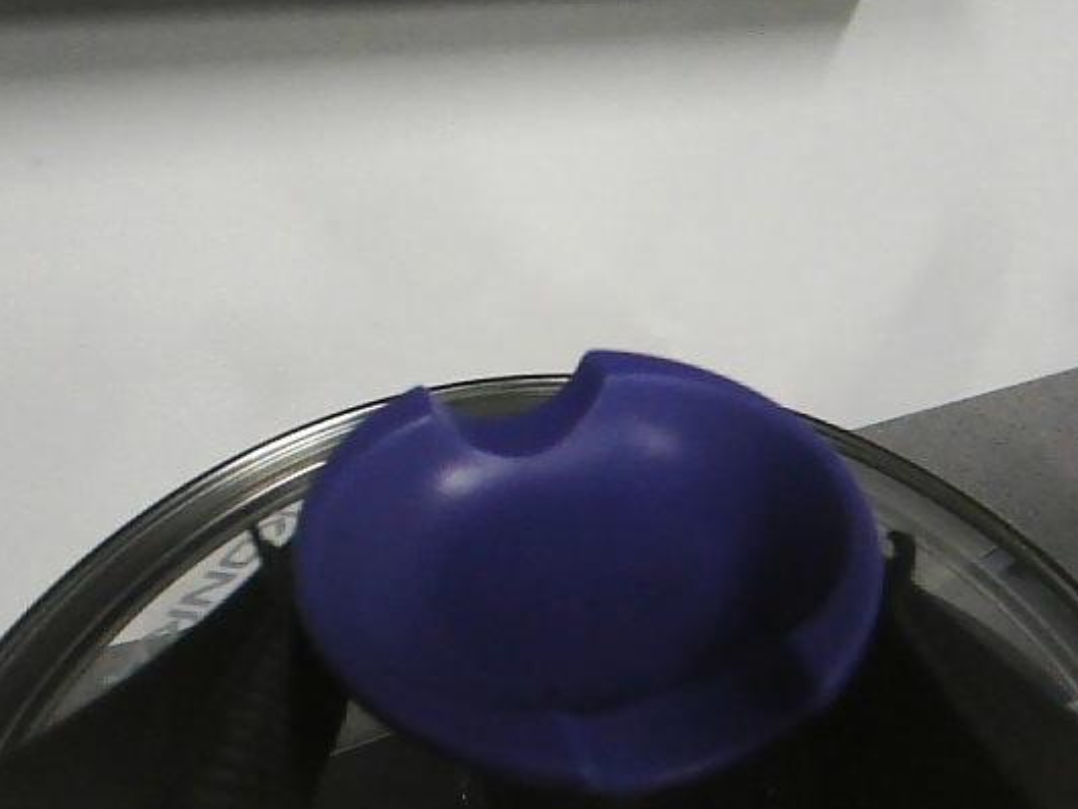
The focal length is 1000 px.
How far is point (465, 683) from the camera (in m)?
0.097
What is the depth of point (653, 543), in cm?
10.8
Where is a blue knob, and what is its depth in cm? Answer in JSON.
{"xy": [600, 589], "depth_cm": 10.5}
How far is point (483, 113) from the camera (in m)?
0.424
